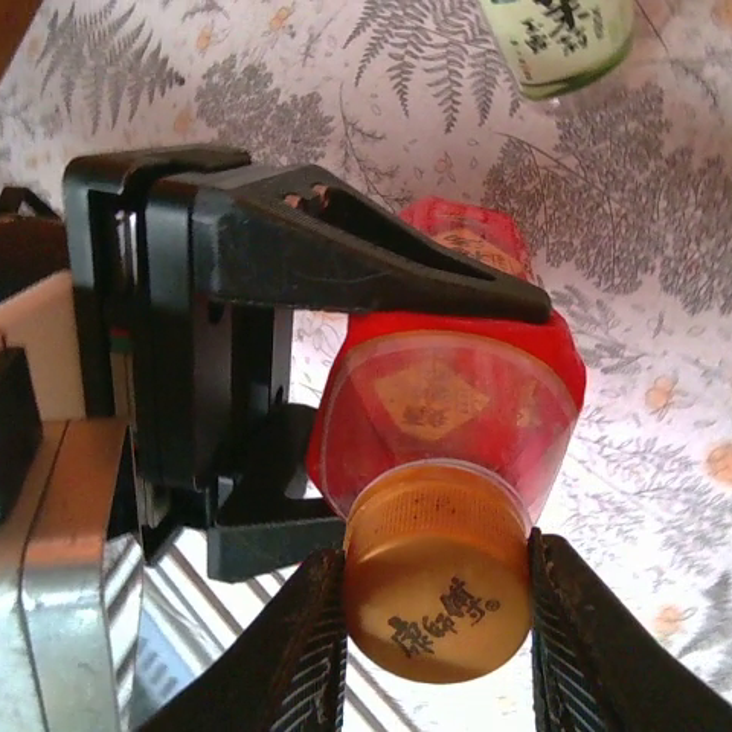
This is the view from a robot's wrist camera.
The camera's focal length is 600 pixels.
- Relative to the green bottle @ <560, 44>, is the red bottle @ <447, 415> farther from or closer to the camera?
A. closer
B. farther
- A
- The orange cap @ <438, 603> is fixed. To meet it, should the green bottle @ <560, 44> go farther from the camera or closer to the camera? Pick one of those two.
A. farther
B. closer
- B
- With respect to the picture, does the orange cap @ <438, 603> head down or up to reach the red bottle @ <447, 415>?
A. down
B. up
- B
- Which way must the green bottle @ <560, 44> move to reach the orange cap @ <438, 603>, left or right?
A. right
B. left
- B
- Please state whether the green bottle @ <560, 44> is down or up from the orange cap @ <438, 603> in the image frame.
A. down
B. up
- B
- Which side of the image would the green bottle @ <560, 44> move toward on its way to the red bottle @ <447, 415>, the left or the right?
A. left
B. right
- A
